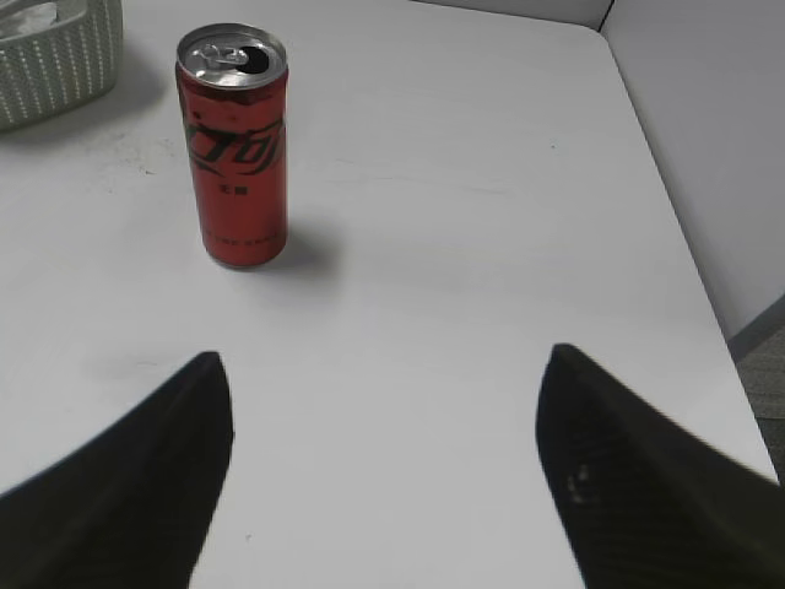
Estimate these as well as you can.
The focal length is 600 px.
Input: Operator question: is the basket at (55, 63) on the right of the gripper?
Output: no
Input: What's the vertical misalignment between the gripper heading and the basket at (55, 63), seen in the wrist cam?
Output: up by 2.9 cm
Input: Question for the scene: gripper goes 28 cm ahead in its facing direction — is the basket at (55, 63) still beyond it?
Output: yes
